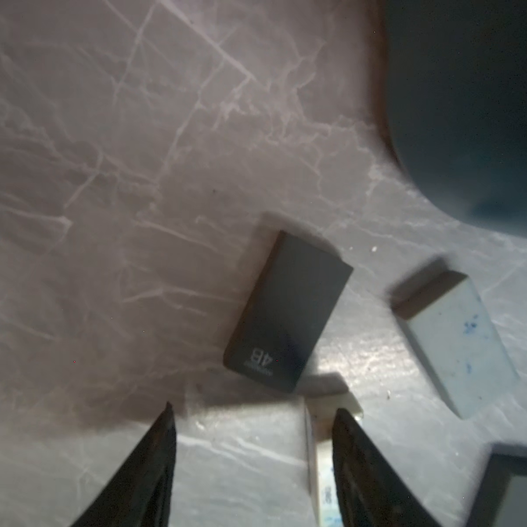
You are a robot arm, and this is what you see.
[request] If a tool sweeps the dark eraser at pixel (302, 279) leftward in the camera image, does the dark eraser at pixel (302, 279) get closer to the white sleeved eraser at pixel (443, 317)?
[reply] no
[request] Of the white sleeved eraser at pixel (443, 317) and the dark eraser at pixel (302, 279), how many sit further left in the photo than the dark eraser at pixel (302, 279): one or none?
[reply] none
